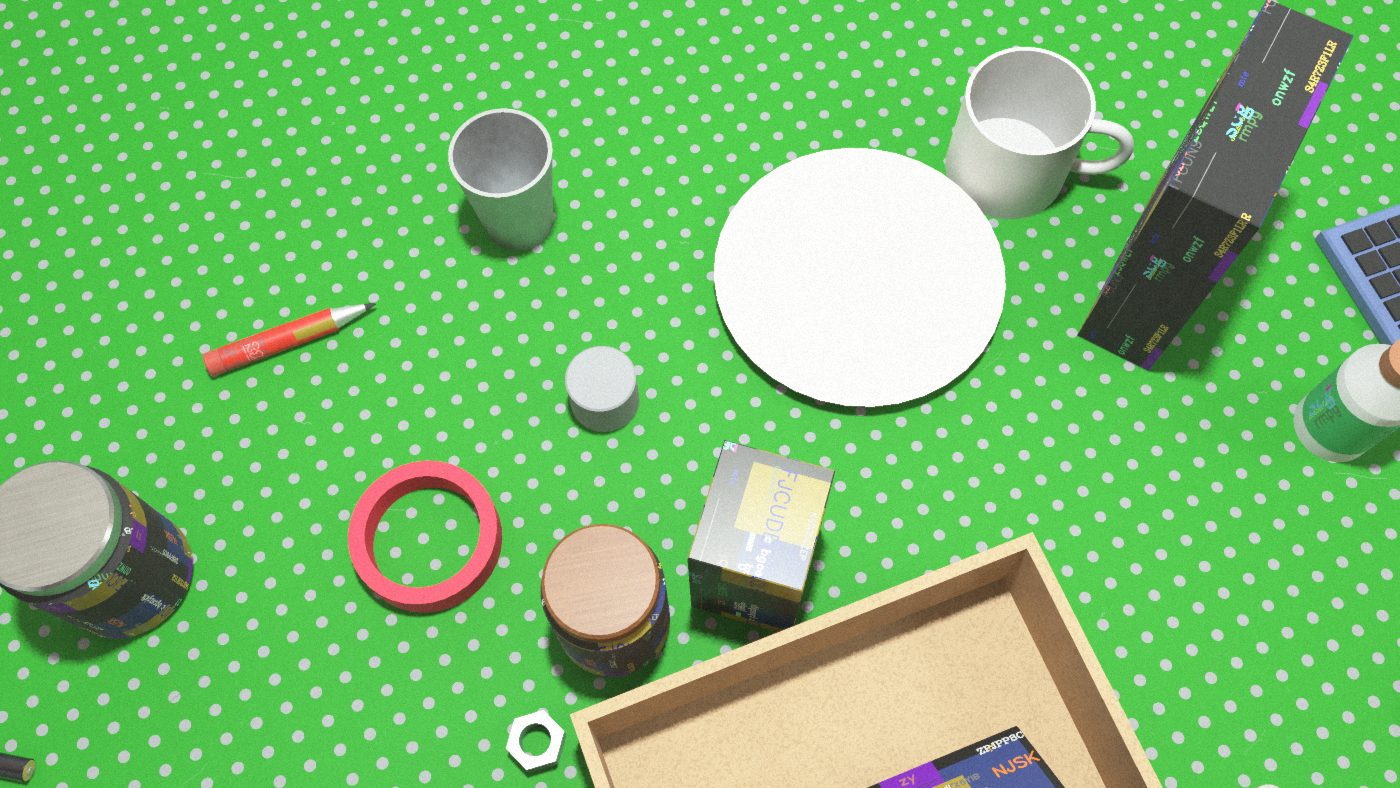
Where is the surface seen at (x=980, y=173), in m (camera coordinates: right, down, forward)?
(0.200, -0.157, 0.922)

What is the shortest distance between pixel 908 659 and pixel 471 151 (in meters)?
0.46

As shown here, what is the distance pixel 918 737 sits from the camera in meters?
0.81

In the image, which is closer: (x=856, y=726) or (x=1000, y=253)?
(x=856, y=726)

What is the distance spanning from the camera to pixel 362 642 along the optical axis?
84.5 centimetres

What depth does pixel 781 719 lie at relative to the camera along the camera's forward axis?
2.690ft

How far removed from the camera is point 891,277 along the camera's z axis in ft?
3.08

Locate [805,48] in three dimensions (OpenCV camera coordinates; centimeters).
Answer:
(8.3, -27.3, 102.1)

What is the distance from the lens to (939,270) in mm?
939

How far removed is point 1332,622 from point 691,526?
424 millimetres

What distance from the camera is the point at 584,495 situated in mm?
882

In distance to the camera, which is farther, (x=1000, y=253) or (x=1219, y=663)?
(x=1000, y=253)

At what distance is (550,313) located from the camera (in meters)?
0.94

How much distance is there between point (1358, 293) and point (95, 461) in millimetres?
897

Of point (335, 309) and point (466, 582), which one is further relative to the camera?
point (335, 309)

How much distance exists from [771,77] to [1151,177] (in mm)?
299

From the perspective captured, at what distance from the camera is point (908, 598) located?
78.7 centimetres
